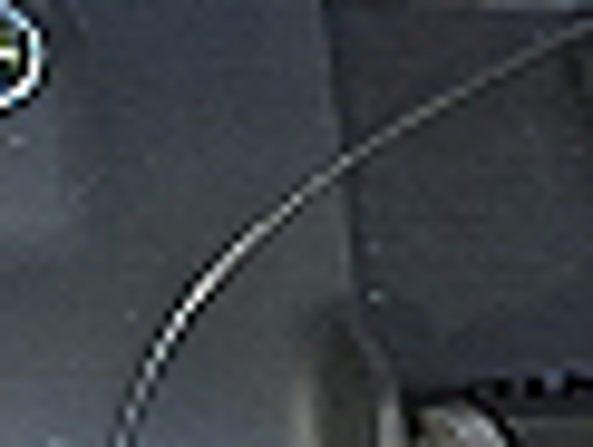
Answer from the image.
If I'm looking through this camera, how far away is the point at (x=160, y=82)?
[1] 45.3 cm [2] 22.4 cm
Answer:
1
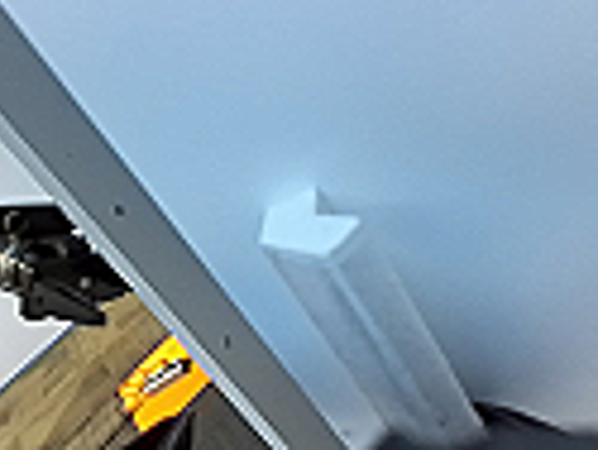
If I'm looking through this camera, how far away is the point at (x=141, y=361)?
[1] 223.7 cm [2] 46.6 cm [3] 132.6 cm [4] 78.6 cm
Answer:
1
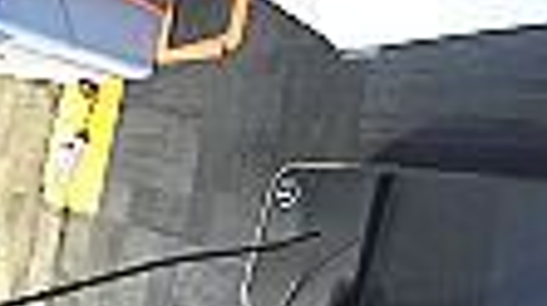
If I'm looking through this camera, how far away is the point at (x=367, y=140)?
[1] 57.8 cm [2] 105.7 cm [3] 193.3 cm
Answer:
2
